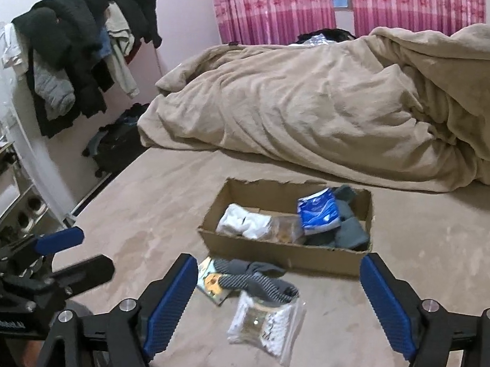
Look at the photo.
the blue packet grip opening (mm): 56
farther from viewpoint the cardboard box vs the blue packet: cardboard box
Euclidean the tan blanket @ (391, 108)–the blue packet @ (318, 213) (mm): 243
